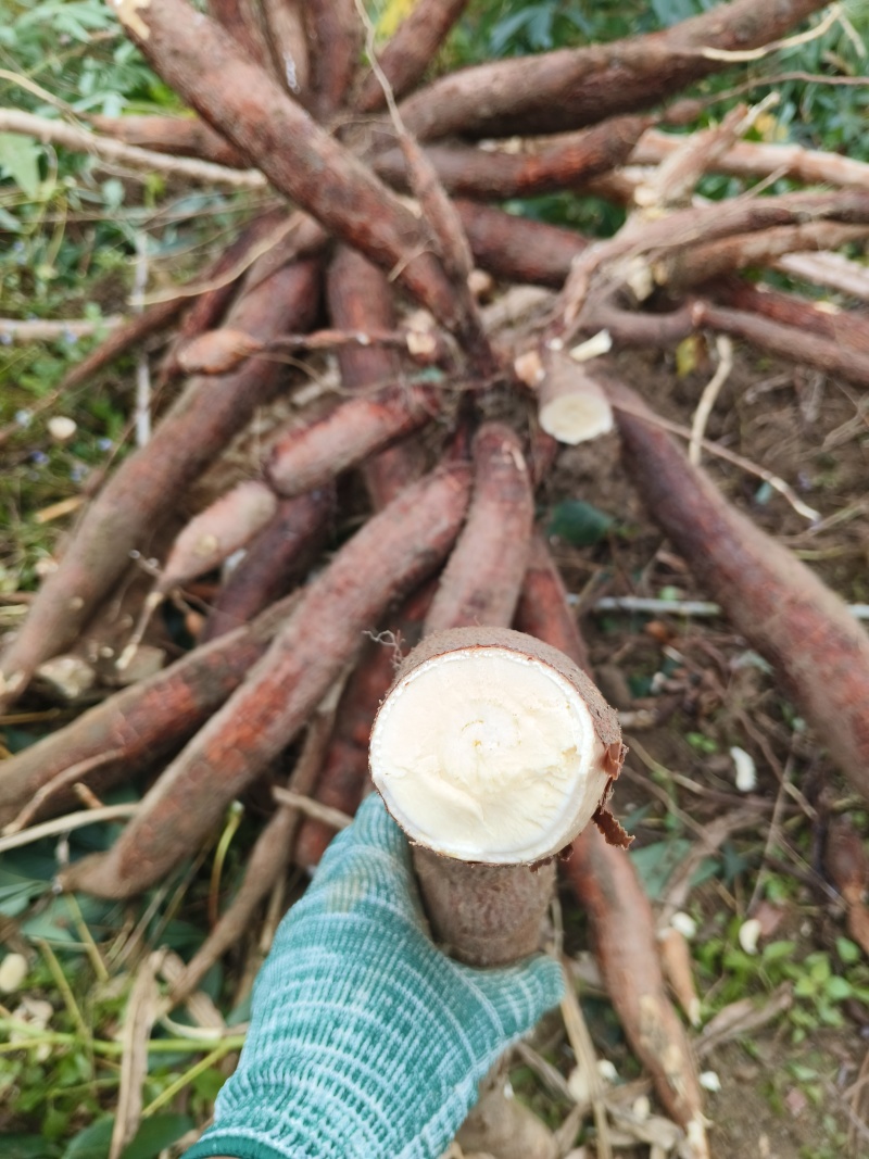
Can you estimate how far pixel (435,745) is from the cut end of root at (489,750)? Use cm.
1.8cm
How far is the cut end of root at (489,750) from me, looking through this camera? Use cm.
29.2cm
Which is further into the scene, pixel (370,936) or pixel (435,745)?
pixel (370,936)
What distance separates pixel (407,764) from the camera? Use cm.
30.0cm
